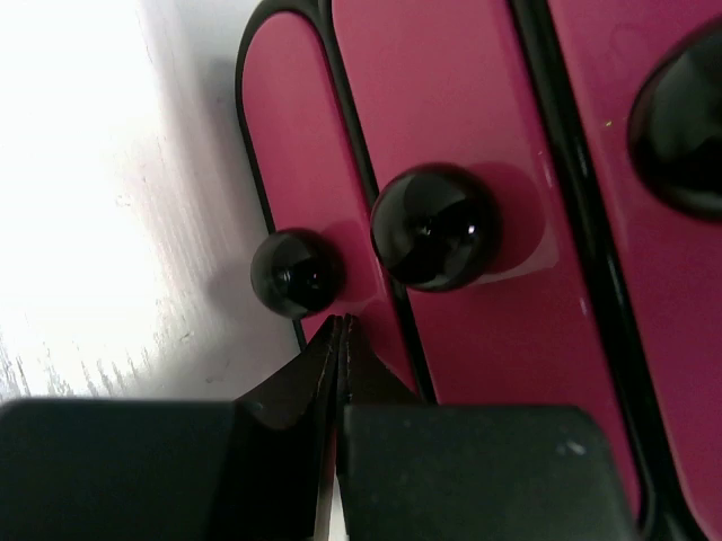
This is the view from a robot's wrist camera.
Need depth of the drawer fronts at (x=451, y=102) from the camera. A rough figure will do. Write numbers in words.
Ten centimetres
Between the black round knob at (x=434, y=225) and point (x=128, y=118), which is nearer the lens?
The black round knob at (x=434, y=225)
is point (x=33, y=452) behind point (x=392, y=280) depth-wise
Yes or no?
No
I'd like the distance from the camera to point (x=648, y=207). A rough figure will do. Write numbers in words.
Eight centimetres
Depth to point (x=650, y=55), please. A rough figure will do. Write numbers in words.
Seven centimetres
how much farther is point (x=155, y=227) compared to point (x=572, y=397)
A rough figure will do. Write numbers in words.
Five centimetres
